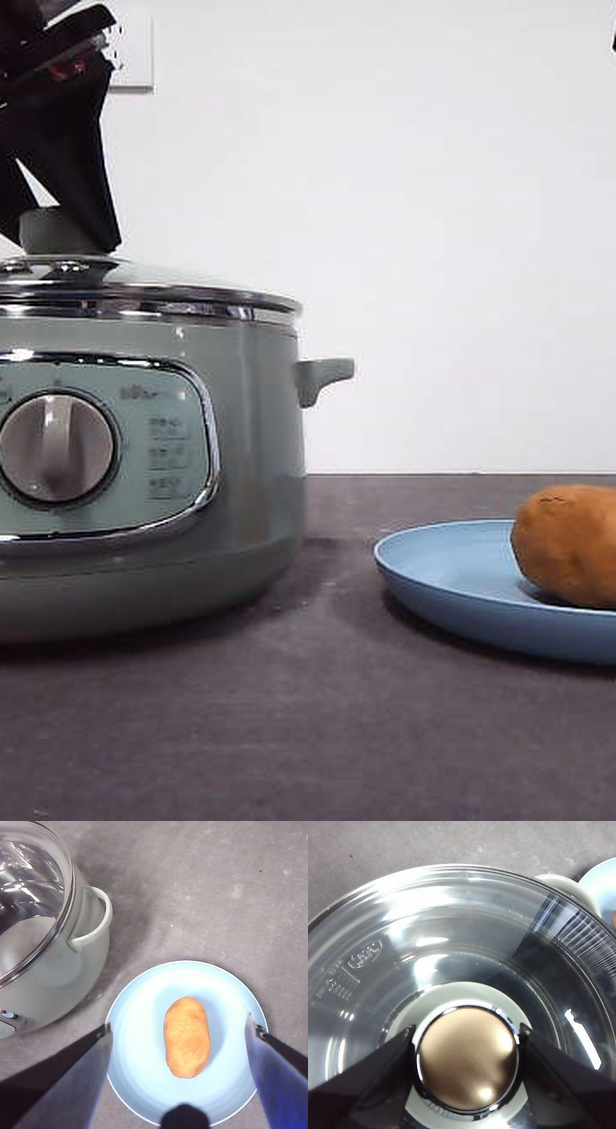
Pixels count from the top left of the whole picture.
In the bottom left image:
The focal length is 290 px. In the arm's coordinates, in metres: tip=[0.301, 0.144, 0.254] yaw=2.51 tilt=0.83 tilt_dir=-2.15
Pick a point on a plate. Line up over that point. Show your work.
Plate: pixel (136, 1033)
Spot straight below the gripper: (189, 1080)
Offset right in the picture ≈ -0.066 m
Offset up in the picture ≈ 0.060 m
Picture right, in the arm's axes = (cos(yaw), sin(yaw)) = (cos(2.51), sin(2.51)) = (-0.807, 0.590)
Picture up, in the arm's axes = (-sin(yaw), cos(yaw)) = (-0.590, -0.807)
Move = offset right × picture right + offset up × picture up = -0.066 × (-0.807, 0.590) + 0.060 × (-0.590, -0.807) = (0.018, -0.087) m
Target = tip + move = (0.301, 0.144) + (0.018, -0.087) = (0.319, 0.057) m
Length of the move = √(0.018² + (-0.087)²) = 0.089 m
Lined up before the move (within 0.02 m)? 0.089 ≥ 0.02, so no
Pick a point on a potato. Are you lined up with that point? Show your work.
Potato: pixel (187, 1037)
Spot straight below the gripper: (189, 1080)
Offset right in the picture ≈ -0.001 m
Offset up in the picture ≈ 0.040 m
Picture right, in the arm's axes = (cos(yaw), sin(yaw)) = (cos(2.51), sin(2.51)) = (-0.807, 0.590)
Picture up, in the arm's axes = (-sin(yaw), cos(yaw)) = (-0.590, -0.807)
Move = offset right × picture right + offset up × picture up = -0.001 × (-0.807, 0.590) + 0.040 × (-0.590, -0.807) = (-0.023, -0.033) m
Target = tip + move = (0.301, 0.144) + (-0.023, -0.033) = (0.278, 0.111) m
Length of the move = √((-0.023)² + (-0.033)²) = 0.040 m
Lined up (within 0.02 m)? 0.040 ≥ 0.02, so no
